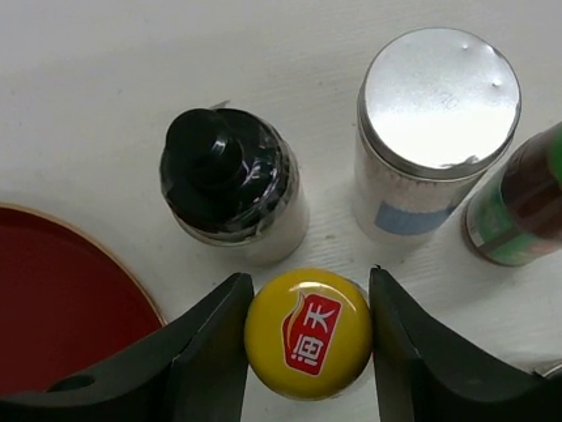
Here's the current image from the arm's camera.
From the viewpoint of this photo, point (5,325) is 33.0 cm away.
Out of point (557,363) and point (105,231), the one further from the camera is point (105,231).
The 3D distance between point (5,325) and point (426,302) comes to 26.0 cm.
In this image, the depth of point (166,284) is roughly 32.8 cm.
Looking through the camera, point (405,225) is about 25.4 cm away.
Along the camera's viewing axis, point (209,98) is 35.7 cm out.
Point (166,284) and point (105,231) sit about 5.4 cm from each other.
